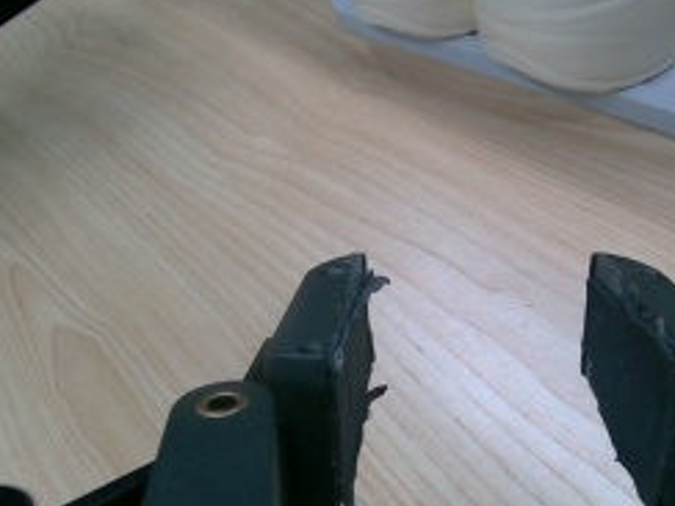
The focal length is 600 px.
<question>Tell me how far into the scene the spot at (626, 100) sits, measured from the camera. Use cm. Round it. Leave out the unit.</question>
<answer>22</answer>
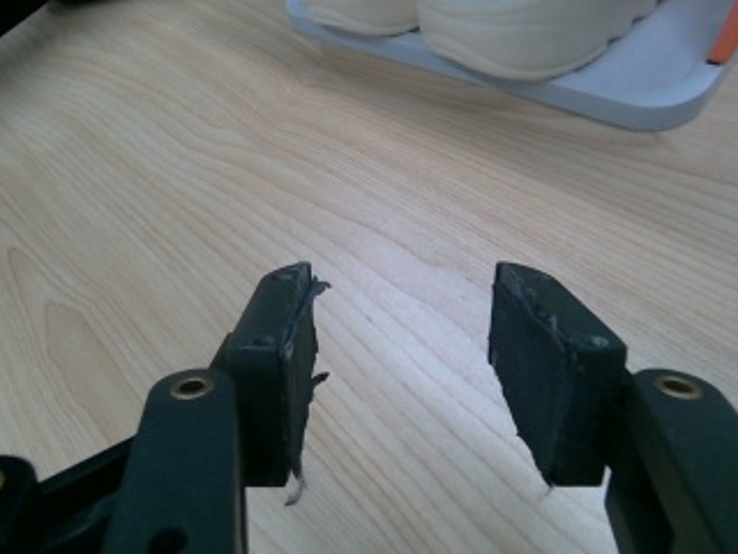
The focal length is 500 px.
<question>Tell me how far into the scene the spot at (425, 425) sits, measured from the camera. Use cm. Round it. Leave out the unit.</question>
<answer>17</answer>
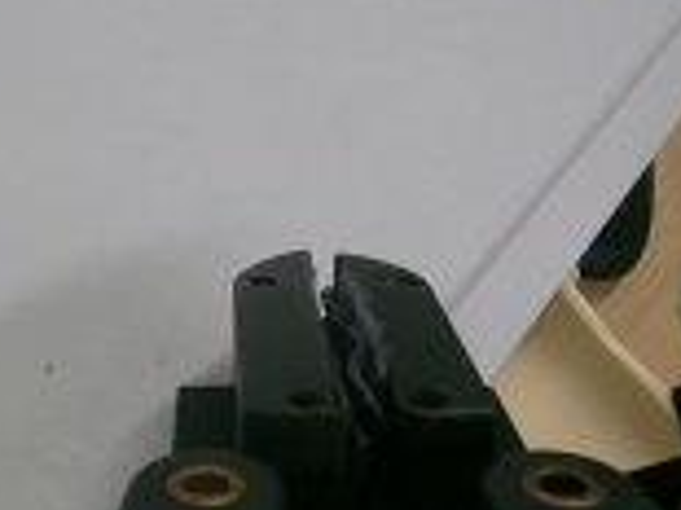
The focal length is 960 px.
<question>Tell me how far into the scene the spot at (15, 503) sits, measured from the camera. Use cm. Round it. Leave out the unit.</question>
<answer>9</answer>
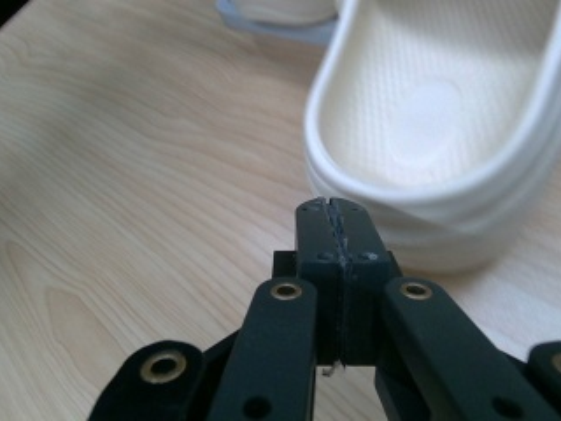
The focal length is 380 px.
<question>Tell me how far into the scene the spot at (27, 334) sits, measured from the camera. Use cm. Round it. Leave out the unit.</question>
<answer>22</answer>
